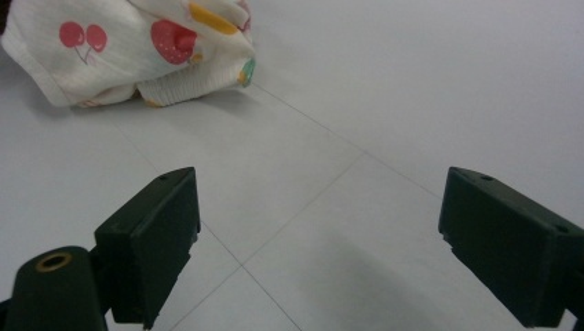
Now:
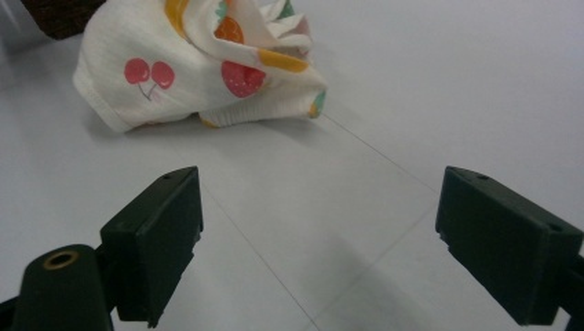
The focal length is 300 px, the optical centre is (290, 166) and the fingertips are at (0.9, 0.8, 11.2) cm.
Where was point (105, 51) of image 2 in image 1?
[37, 14]
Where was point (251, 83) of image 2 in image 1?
[182, 48]
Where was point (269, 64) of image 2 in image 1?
[199, 20]
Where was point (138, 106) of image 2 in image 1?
[75, 70]
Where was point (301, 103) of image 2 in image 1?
[231, 71]
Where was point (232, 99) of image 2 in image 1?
[164, 65]
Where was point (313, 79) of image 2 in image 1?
[241, 43]
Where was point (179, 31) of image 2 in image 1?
out of view
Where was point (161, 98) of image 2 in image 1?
[96, 61]
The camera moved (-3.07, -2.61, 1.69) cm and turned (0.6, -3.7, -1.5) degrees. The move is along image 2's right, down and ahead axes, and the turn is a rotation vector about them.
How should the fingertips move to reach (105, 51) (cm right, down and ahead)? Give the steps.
In image 1: (37, 14)
Lens distortion: small
With the camera's turn undone = (37, 14) rotated by (-0.6, 3.7, 1.5) degrees = (73, 19)
Parallax in x = 73 - 105 = -32 px
Pixels from centre = 73 - 290 = -217 px
Depth = (focal length * move right - pixels from centre * move ahead) / parallax = (300 * (-3.07) - (-217) * 1.69) / (-32) = (-921 - (-366.73)) / (-32) = -554.27 / (-32) = 17.3 cm
Right of the camera = (x - centre x) * depth / focal length = (105 - 290) * 17.3 / 300 = -10.7 cm
Down from the camera = (y - centre y) * depth / focal length = (51 - 166) * 17.3 / 300 = -6.6 cm
Offset = (right, down, depth) - fingertips = (-10.7, -6.6, 17.3) - (0.9, 0.8, 11.2) = (-11.6, -7.4, 6.1) cm
Between the fingers? no
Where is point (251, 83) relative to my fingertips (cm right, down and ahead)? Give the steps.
In image 1: (182, 48)
Lens distortion: small
With the camera's turn undone = (182, 48) rotated by (-0.6, 3.7, 1.5) degrees = (207, 52)
Parallax in x = 207 - 251 = -44 px
Pixels from centre = 207 - 290 = -83 px
Depth = (focal length * move right - pixels from centre * move ahead) / parallax = (300 * (-3.07) - (-83) * 1.69) / (-44) = (-921 - (-140.27)) / (-44) = -780.73 / (-44) = 17.7 cm
Right of the camera = (x - centre x) * depth / focal length = (251 - 290) * 17.7 / 300 = -2.3 cm
Down from the camera = (y - centre y) * depth / focal length = (83 - 166) * 17.7 / 300 = -4.9 cm
Offset = (right, down, depth) - fingertips = (-2.3, -4.9, 17.7) - (0.9, 0.8, 11.2) = (-3.2, -5.7, 6.5) cm
Between the fingers? no
